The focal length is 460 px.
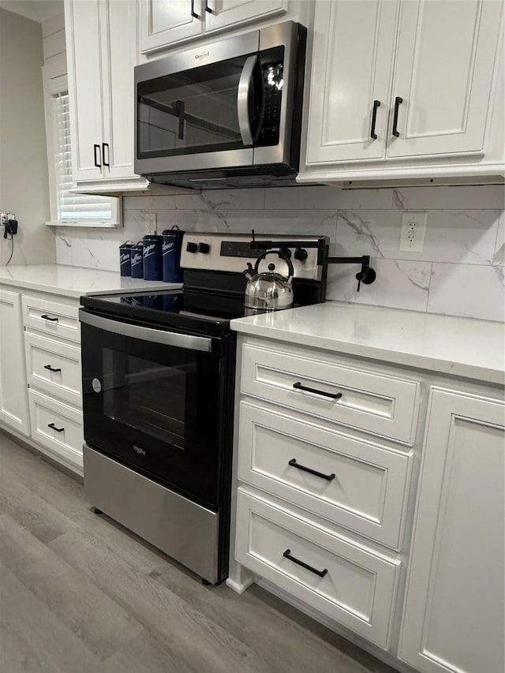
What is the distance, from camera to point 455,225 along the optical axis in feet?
5.06

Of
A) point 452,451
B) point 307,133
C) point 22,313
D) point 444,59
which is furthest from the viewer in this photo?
point 22,313

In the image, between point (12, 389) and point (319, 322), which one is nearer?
point (319, 322)

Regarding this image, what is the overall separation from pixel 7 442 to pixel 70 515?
911 millimetres

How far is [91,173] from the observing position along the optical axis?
2.28m

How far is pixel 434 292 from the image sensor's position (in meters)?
1.61

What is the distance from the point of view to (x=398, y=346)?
112 centimetres

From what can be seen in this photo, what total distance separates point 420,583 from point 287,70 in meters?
1.52

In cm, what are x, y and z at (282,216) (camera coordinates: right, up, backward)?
(13, 52, -196)

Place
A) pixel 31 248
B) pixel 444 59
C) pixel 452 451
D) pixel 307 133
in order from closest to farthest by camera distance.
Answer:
1. pixel 452 451
2. pixel 444 59
3. pixel 307 133
4. pixel 31 248

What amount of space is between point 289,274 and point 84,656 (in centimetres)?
137

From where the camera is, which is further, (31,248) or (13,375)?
(31,248)

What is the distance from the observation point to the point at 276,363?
1310mm

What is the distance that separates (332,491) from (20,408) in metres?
1.84

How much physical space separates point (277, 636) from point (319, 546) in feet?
1.12

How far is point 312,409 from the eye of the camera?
4.14ft

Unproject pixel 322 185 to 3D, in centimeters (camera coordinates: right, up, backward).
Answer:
(28, 60, -183)

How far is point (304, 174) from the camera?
1552 millimetres

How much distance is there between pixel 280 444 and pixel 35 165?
2702 mm

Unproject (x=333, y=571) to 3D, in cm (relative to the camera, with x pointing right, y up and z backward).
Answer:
(23, -67, -130)

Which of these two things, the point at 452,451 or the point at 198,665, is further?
the point at 198,665

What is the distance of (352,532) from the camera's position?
1238mm

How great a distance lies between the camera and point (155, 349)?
1.55m
